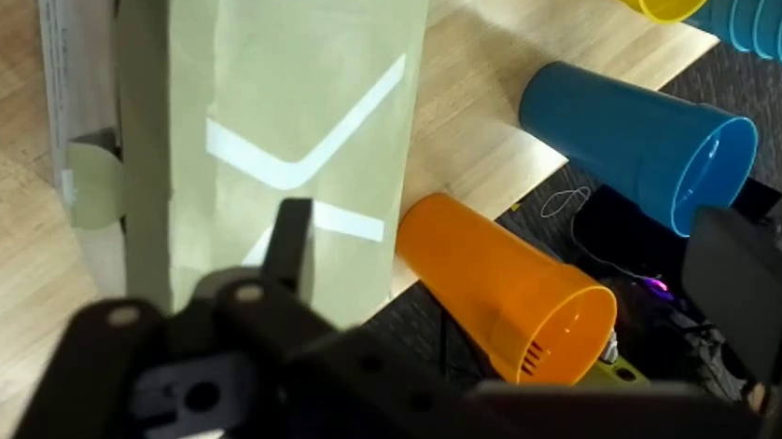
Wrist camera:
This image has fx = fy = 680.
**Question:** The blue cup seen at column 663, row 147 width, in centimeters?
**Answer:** 7.4

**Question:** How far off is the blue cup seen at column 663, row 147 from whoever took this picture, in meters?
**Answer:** 0.443

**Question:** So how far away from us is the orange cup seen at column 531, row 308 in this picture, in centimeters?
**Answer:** 42.0

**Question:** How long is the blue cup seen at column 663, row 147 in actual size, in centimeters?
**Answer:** 16.6

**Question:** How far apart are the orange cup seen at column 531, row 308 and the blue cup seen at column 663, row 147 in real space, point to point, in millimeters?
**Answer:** 136

